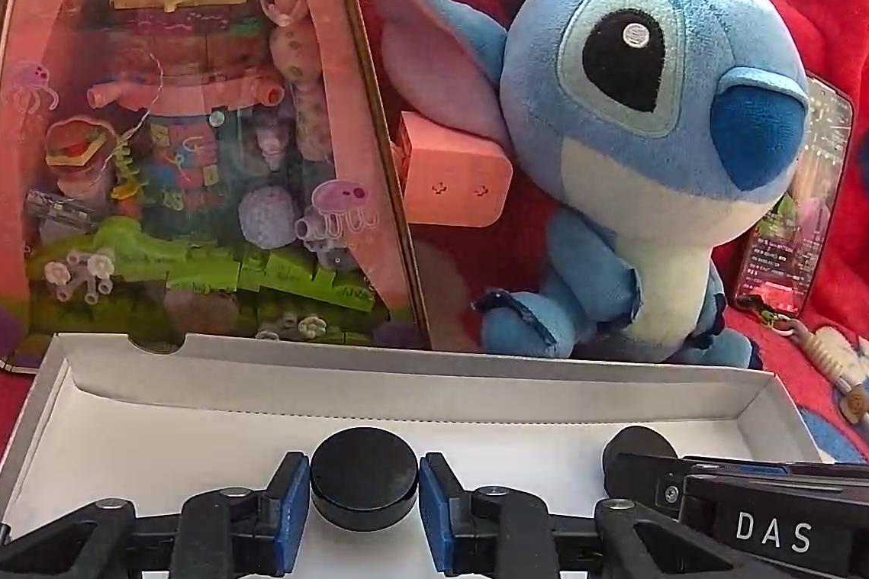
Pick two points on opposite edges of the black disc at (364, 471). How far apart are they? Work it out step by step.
Actual span ≈ 3.1 cm
Edges: (364, 427), (364, 531)
Span in the image = 531 - 427 = 104 px
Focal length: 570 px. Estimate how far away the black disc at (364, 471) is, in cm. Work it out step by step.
Depth = focal length × actual span / span in the image = 570 × 3.1 / 104 = 17.0 cm
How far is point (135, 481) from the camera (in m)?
0.172
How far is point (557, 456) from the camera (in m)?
0.207
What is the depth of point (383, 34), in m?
0.209
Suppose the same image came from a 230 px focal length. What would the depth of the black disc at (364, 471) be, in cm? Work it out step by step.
Depth = focal length × actual span / span in the image = 230 × 3.1 / 104 = 6.9 cm
